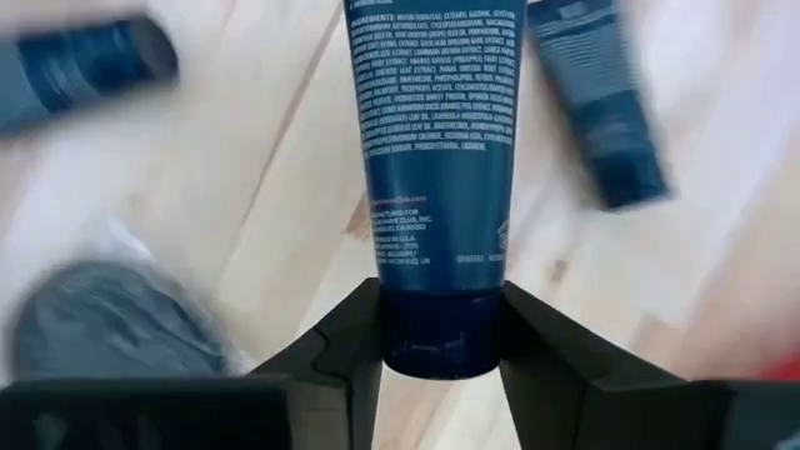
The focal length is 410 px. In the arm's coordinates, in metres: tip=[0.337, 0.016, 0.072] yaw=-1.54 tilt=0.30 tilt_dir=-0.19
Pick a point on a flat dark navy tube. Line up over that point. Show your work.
Flat dark navy tube: pixel (435, 138)
Going straight down, the gripper lands at: (439, 296)
Gap right in the image ~ -0.006 m
Gap up in the image ~ 0.038 m
Image right, in the arm's axes = (cos(yaw), sin(yaw)) = (cos(-1.54), sin(-1.54)) = (0.031, -1.000)
Image up, in the arm's axes = (-sin(yaw), cos(yaw)) = (1.000, 0.031)
Move = gap right * image right + gap up * image up = -0.006 * (0.031, -1.000) + 0.038 * (1.000, 0.031) = (0.038, 0.007) m
Target = tip + move = (0.337, 0.016) + (0.038, 0.007) = (0.375, 0.023) m
Distance to move = sqrt(0.038**2 + 0.007**2) = 0.039 m
Lined up before moving (within 0.02 m)? 0.039 >= 0.02, so no
